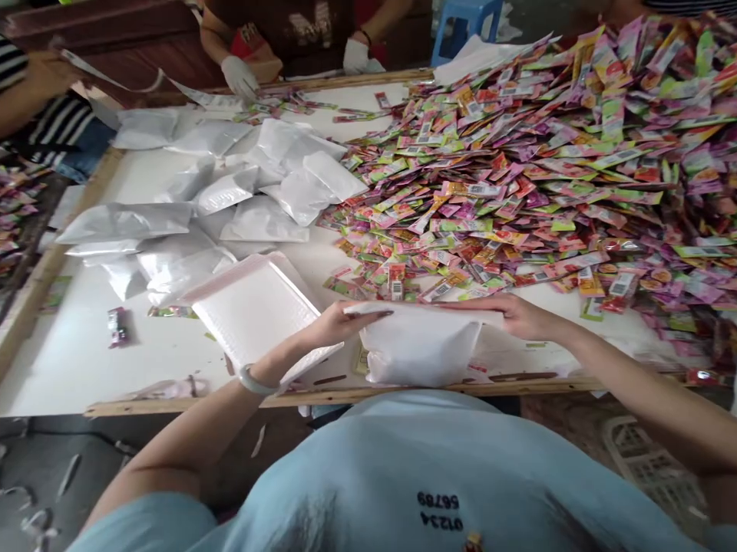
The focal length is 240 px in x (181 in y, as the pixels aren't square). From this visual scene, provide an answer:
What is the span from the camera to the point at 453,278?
1.538 ft

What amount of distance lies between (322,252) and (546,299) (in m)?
0.468

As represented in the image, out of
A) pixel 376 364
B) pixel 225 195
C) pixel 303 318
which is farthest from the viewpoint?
pixel 225 195

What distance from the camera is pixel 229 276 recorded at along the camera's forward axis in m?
0.463

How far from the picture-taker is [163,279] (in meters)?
0.489

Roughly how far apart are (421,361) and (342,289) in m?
0.237

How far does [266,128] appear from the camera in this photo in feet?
2.011

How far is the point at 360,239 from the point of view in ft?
1.751

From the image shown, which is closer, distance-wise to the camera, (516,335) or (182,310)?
(516,335)

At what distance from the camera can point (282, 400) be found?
400 mm

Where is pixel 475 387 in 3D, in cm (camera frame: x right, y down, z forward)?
(16.9, 23.4, 37.9)

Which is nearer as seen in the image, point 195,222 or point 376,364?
point 376,364

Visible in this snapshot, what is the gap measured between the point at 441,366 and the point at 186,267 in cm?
50.6

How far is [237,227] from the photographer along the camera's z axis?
52.9 cm

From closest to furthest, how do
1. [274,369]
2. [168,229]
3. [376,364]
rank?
1. [274,369]
2. [376,364]
3. [168,229]

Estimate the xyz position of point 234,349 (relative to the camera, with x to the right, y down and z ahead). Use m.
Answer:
(-0.215, 0.157, 0.409)

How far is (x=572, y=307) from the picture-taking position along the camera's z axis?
437 millimetres

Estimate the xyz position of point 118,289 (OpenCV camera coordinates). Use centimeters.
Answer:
(-51.4, 3.7, 53.3)

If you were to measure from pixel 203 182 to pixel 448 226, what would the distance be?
0.611 metres

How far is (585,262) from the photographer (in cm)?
43.6

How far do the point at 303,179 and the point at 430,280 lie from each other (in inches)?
15.94

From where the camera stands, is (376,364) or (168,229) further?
(168,229)

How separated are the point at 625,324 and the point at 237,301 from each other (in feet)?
2.250
